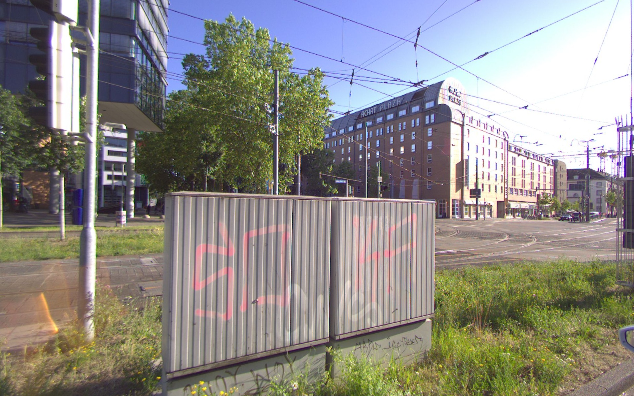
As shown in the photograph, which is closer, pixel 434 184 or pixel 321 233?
pixel 321 233

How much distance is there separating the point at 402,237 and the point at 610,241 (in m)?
5.65

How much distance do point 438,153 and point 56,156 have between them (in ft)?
219

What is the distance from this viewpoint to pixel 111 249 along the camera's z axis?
10914 millimetres

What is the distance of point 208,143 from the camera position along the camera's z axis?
2567 centimetres

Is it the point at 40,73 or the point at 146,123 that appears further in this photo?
the point at 146,123

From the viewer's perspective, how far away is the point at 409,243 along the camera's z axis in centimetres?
293

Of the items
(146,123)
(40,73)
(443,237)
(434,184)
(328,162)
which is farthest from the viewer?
(434,184)

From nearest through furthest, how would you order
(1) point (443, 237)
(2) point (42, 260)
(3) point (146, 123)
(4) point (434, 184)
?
(2) point (42, 260)
(1) point (443, 237)
(3) point (146, 123)
(4) point (434, 184)

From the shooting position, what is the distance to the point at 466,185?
235 ft

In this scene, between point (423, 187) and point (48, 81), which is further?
point (423, 187)

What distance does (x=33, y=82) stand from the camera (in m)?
3.19

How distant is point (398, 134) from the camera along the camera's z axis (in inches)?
3058

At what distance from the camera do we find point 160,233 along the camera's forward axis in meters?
15.3

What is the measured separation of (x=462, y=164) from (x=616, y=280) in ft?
228

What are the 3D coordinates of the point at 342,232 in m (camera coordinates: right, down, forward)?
(0.18, 0.25, 2.57)

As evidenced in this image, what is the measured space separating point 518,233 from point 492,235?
333 centimetres

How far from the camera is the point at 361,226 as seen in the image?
2668mm

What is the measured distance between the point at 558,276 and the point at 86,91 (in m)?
9.05

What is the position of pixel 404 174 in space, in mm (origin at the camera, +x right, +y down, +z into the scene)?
(19760, -5856, 75838)

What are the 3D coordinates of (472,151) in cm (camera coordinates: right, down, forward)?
(3478, -1054, 7372)

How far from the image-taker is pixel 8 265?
318 inches

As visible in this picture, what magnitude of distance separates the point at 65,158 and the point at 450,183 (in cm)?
6574
